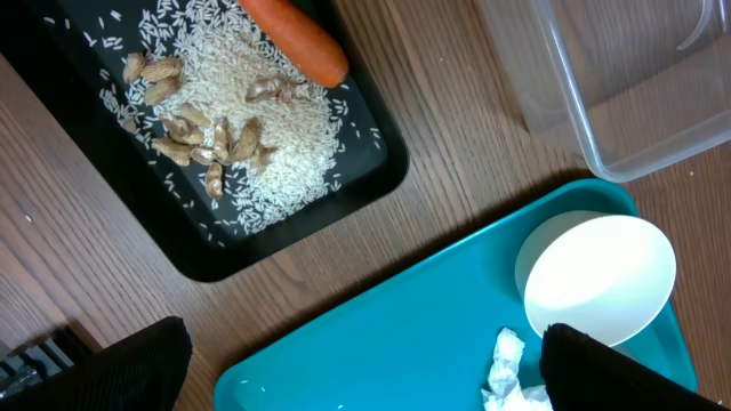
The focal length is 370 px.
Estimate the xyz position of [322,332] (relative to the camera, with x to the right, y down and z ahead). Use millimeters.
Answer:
(-40, 115, 338)

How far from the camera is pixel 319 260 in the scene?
0.316 m

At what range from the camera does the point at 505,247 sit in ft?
1.053

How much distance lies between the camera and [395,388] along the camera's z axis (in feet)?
1.194

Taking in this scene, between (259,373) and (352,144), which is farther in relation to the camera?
(259,373)

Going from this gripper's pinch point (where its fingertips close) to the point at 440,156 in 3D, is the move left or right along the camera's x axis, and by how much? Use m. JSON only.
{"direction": "right", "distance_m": 0.059}

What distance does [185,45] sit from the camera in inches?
9.93

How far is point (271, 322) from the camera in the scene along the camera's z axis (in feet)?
1.096

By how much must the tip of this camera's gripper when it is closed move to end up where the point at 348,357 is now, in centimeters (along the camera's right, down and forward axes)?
(-1.6, 10.9, 25.3)

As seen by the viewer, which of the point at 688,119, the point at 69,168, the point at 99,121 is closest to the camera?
the point at 99,121

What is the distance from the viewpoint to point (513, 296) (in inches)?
13.32

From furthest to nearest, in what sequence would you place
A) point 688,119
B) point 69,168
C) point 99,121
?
1. point 688,119
2. point 69,168
3. point 99,121

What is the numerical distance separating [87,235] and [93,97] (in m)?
0.113

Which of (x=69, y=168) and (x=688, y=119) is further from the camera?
(x=688, y=119)

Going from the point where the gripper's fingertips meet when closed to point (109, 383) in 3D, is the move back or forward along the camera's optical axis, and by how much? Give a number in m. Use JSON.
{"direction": "back", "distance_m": 0.028}

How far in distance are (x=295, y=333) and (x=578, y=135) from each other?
26.7 centimetres

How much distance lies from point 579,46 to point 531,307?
206 mm

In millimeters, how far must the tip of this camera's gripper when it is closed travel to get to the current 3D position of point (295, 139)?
201

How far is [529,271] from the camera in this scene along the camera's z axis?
29.1 cm

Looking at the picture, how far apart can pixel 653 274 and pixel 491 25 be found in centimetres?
23.1

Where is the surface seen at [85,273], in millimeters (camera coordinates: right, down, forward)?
(-236, 56, 307)

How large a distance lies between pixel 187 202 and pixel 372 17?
0.645ft

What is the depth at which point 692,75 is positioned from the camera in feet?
0.944

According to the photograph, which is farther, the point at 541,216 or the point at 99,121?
the point at 541,216

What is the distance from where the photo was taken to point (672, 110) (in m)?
0.296

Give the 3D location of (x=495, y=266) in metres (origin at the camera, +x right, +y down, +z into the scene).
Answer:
(0.113, 0.053, 0.327)

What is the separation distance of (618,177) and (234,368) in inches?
13.14
